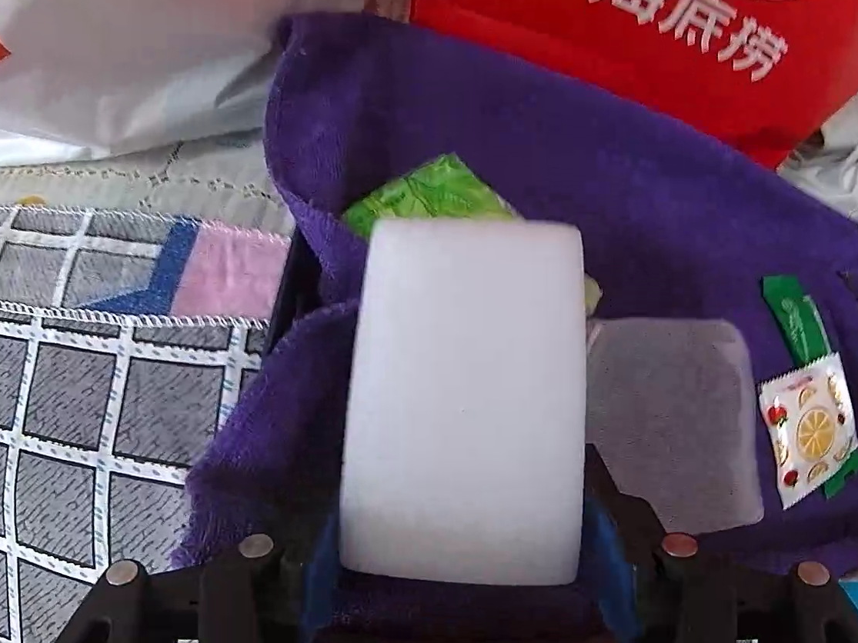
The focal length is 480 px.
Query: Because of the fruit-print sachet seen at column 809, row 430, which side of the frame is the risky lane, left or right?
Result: Right
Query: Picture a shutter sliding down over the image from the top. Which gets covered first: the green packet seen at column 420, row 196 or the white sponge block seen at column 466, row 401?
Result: The green packet
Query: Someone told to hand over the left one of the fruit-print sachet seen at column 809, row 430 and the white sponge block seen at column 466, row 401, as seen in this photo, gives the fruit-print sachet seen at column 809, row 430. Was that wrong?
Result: Yes
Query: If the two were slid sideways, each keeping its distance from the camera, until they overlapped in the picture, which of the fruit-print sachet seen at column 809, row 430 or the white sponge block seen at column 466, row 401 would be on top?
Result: The white sponge block
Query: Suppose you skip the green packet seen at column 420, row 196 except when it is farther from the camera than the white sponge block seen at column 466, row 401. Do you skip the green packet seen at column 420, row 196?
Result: No
